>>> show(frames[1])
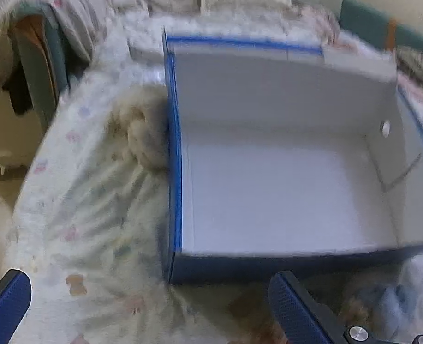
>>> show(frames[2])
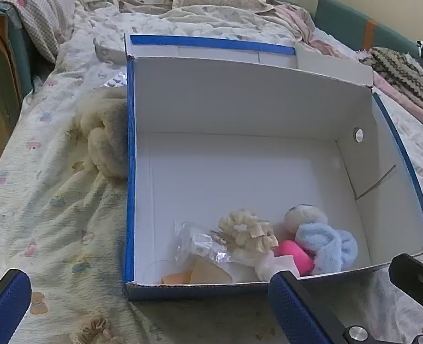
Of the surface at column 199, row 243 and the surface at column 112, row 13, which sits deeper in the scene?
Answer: The surface at column 112, row 13.
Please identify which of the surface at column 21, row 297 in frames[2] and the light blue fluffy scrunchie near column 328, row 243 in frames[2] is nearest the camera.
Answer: The surface at column 21, row 297 in frames[2].
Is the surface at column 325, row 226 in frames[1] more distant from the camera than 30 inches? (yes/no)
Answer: No.
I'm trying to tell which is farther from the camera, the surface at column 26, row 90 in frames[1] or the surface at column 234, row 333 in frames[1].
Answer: The surface at column 26, row 90 in frames[1].
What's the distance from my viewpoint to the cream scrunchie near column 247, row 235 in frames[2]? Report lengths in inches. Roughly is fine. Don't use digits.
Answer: Twelve inches.
